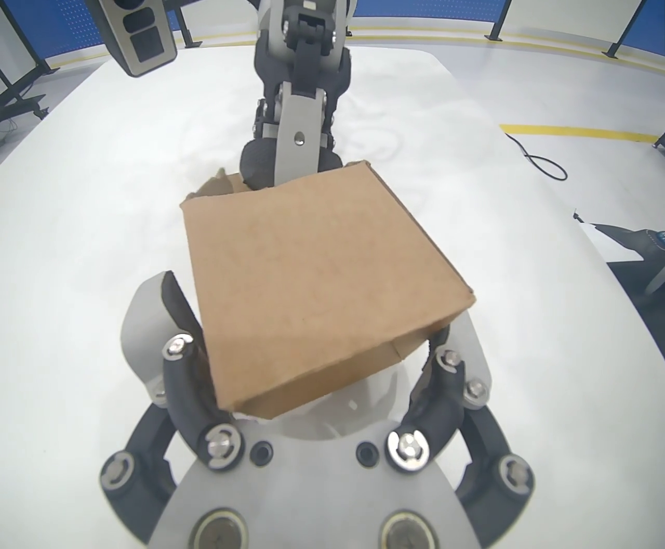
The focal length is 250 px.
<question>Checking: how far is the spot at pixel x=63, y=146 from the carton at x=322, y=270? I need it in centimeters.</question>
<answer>~37.3 cm</answer>
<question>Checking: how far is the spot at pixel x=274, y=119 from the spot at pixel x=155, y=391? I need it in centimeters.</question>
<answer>~13.5 cm</answer>
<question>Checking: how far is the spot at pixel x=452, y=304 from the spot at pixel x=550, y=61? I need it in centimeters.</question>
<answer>~349.1 cm</answer>
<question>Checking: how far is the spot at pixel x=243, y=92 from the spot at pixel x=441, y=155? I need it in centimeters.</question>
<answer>~26.8 cm</answer>
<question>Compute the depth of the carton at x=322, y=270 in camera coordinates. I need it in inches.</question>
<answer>3.4 in or so.</answer>
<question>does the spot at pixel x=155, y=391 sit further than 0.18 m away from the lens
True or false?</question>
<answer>False</answer>
